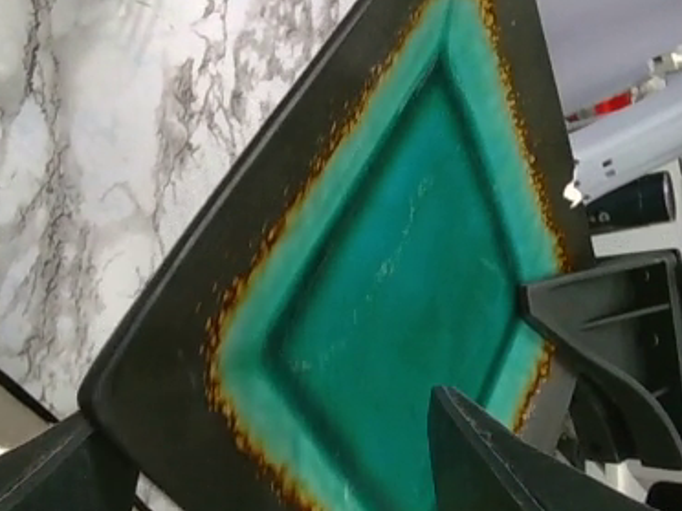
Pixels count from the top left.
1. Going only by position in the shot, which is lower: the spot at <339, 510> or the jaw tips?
The spot at <339, 510>
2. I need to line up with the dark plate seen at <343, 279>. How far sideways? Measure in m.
Right 0.014 m
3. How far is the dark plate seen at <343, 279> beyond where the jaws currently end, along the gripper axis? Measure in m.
Approx. 0.042 m
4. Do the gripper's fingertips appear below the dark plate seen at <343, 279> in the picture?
Yes
